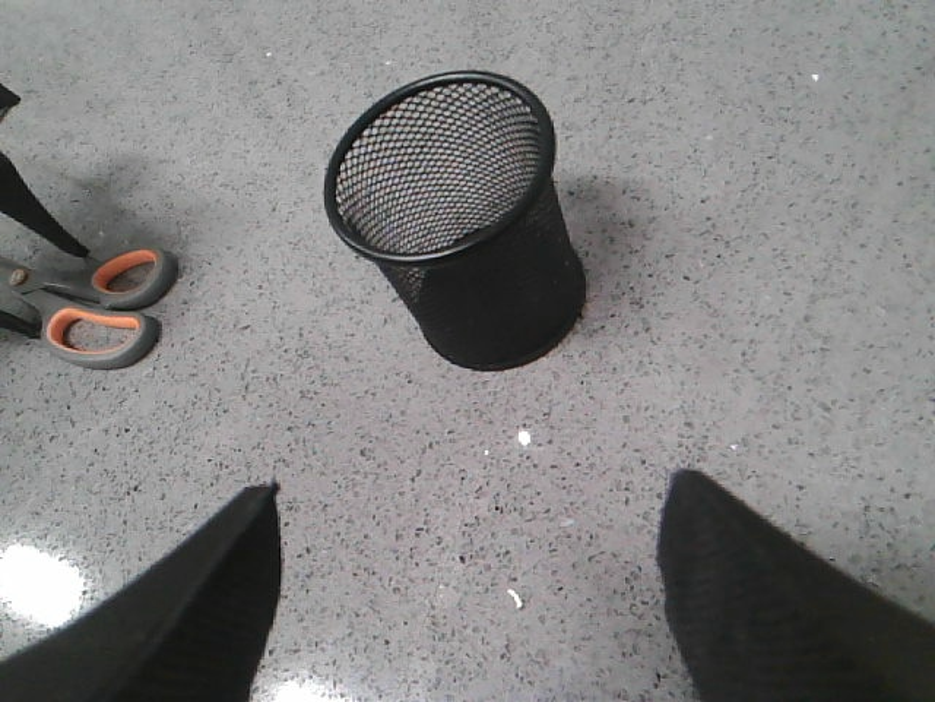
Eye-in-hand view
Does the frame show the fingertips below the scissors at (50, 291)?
Yes.
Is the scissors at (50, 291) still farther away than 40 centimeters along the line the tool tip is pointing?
No.
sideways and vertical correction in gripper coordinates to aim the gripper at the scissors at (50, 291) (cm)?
Move 24.7 centimeters to the left and 5.5 centimeters down.
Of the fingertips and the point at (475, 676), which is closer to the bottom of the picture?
The point at (475, 676) is closer to the bottom edge than the fingertips.
